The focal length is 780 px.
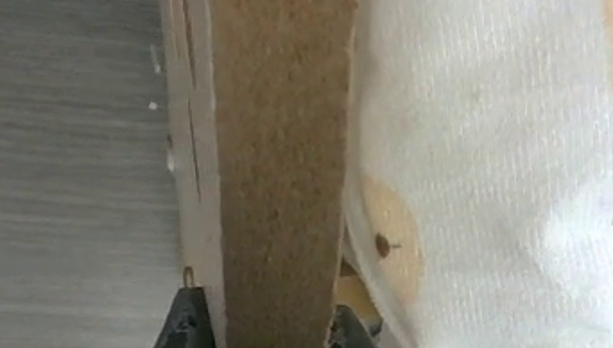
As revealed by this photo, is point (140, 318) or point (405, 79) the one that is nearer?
point (405, 79)

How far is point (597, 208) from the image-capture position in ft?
0.455

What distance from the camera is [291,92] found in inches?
3.33

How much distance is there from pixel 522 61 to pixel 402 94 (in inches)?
0.91

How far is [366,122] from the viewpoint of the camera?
15.7cm

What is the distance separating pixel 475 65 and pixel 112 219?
0.648ft

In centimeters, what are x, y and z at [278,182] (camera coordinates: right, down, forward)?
(-0.3, 0.1, 8.9)

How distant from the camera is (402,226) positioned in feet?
0.510

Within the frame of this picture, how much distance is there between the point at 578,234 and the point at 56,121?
0.709 feet

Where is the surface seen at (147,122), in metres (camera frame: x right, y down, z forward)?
(-0.062, -0.020, 0.304)

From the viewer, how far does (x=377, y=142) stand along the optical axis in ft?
0.509

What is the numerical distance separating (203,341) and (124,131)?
0.199m

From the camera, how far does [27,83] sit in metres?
0.294

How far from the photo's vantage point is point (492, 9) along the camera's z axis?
0.141m

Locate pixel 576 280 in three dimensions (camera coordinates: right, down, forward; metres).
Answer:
(0.050, 0.020, 0.142)

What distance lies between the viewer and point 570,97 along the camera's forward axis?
138 mm

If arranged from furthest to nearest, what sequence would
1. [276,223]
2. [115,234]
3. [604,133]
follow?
[115,234]
[604,133]
[276,223]

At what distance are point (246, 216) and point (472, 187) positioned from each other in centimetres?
6.7

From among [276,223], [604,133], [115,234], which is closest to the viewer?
[276,223]

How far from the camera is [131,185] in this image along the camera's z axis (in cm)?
30.4

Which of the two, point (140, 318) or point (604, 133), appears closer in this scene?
point (604, 133)
